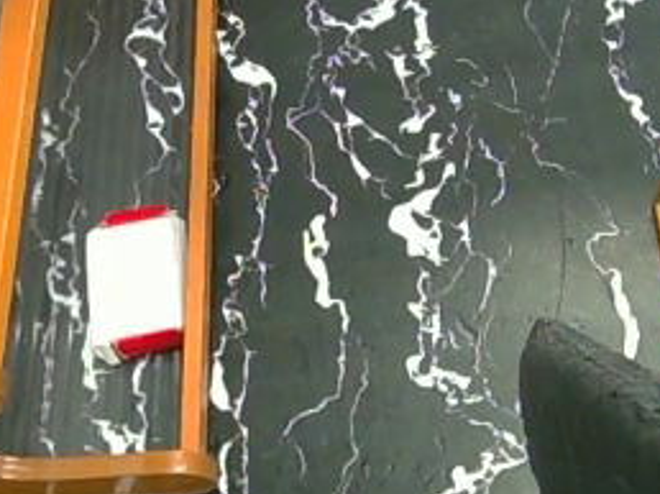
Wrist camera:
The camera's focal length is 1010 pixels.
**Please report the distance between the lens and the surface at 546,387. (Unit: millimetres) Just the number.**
140

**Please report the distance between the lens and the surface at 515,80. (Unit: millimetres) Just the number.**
551

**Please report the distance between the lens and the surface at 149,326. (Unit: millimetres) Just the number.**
500

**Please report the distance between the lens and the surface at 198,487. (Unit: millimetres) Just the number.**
465

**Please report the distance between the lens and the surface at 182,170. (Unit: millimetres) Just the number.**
559

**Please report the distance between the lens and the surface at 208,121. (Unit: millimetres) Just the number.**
544

